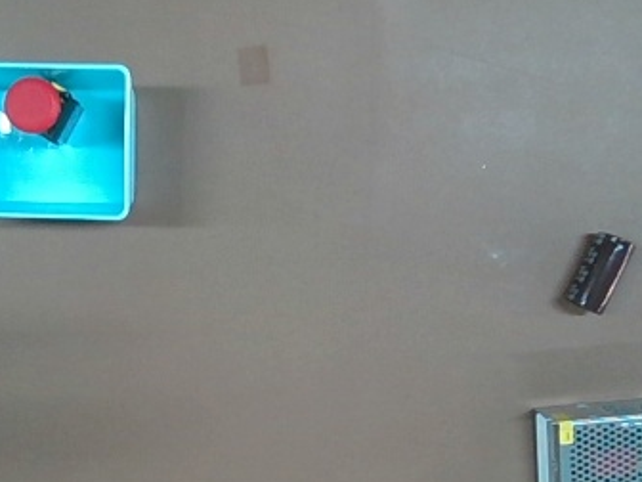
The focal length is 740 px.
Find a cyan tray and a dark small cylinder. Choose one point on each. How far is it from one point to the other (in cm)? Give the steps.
Cyan tray: pixel (107, 178), depth ≈ 59.2 cm
Dark small cylinder: pixel (597, 272), depth ≈ 57.7 cm
Offset in the image plane ≈ 39.2 cm
Depth offset = 59.2 - 57.7 = 1.5 cm
Total distance = √(offset in the image plane² + depth offset²) = √(39.2² + 1.5²) = 39.2 cm
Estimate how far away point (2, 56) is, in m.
0.58
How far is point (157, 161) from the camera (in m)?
0.59
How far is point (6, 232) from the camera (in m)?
0.60
